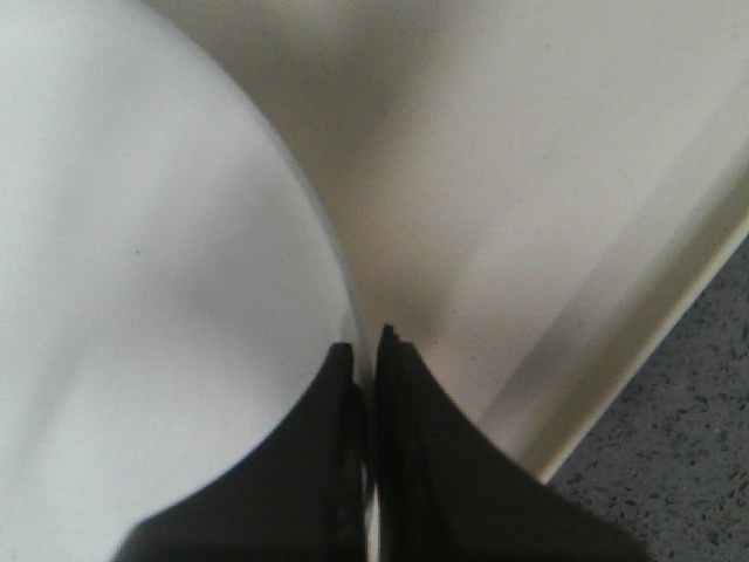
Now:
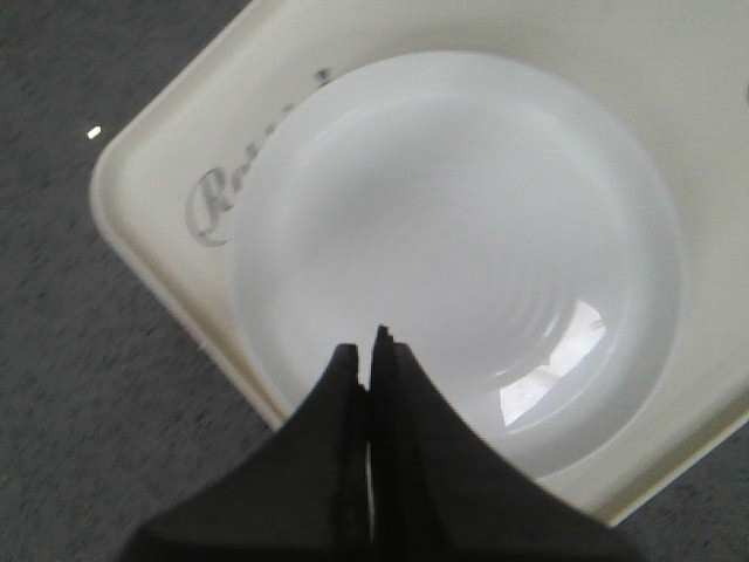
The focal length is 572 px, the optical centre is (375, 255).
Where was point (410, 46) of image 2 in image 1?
out of view
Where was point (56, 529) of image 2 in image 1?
out of view
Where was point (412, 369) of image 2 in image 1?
on the gripper
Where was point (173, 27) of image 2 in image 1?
out of view
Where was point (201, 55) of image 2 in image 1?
out of view
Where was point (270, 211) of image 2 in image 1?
out of view
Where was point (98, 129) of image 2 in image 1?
out of view
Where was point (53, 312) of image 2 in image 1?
out of view
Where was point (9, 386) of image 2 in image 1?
out of view
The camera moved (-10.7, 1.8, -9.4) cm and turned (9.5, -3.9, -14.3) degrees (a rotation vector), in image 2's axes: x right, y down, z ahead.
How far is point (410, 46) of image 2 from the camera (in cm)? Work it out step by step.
Match in image 1: out of view, so can't triangulate
Estimated depth ≈ 25.6 cm
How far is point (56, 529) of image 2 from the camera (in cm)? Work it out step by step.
Match in image 1: out of view, so can't triangulate
Estimated depth ≈ 27.3 cm
